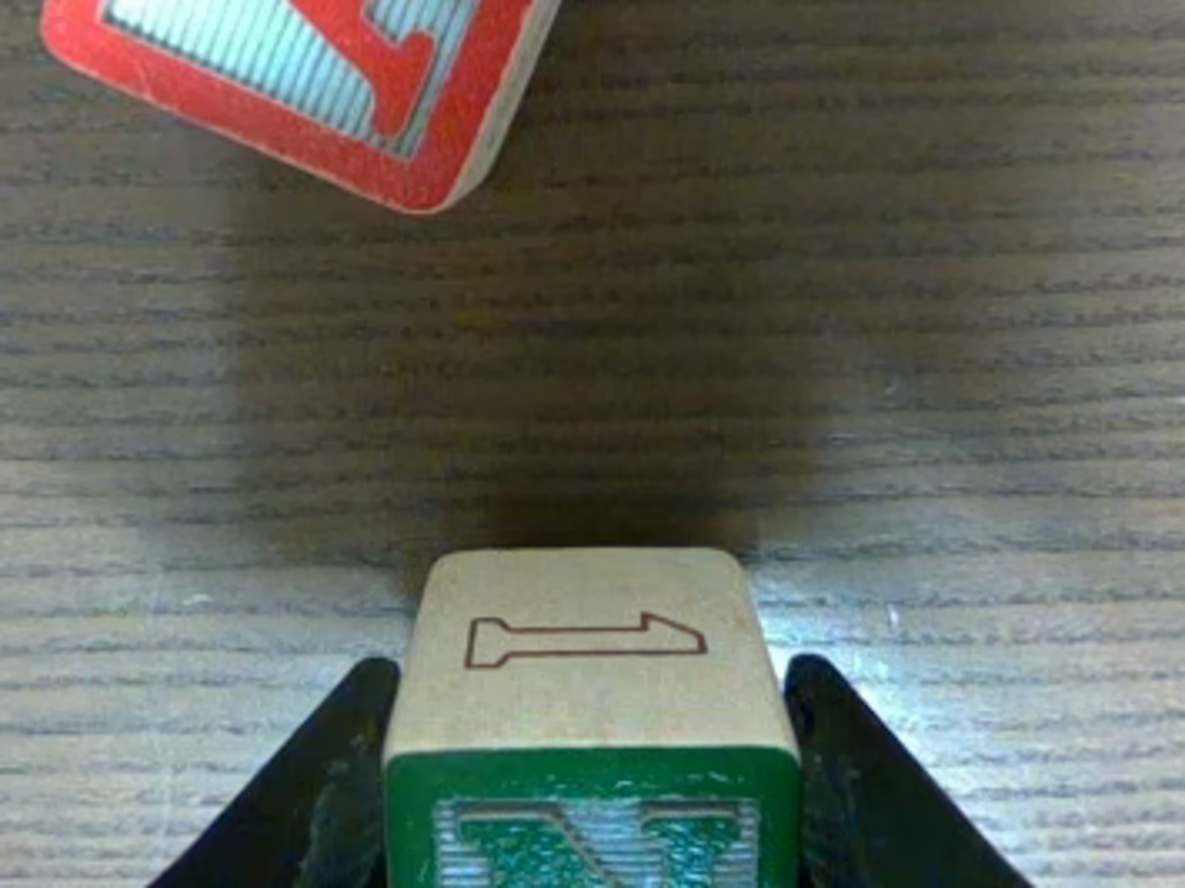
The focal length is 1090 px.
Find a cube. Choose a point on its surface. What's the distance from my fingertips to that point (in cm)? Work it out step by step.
Where the fingertips would meet: at (561, 725), depth ≈ 9.5 cm
Cube: at (589, 736), depth ≈ 7.7 cm
Forward = object depth - fingertip depth = 7.7 - 9.5 = -1.8 cm
Right of the fingertips ≈ 0.2 cm
Down from the fingertips ≈ -0.6 cm
Straight-line distance = √(forward² + right² + down²) = √((-1.8)² + 0.2² + (-0.6)²) = 1.9 cm
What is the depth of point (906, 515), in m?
0.110
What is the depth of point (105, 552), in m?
0.111
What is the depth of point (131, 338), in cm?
10.7
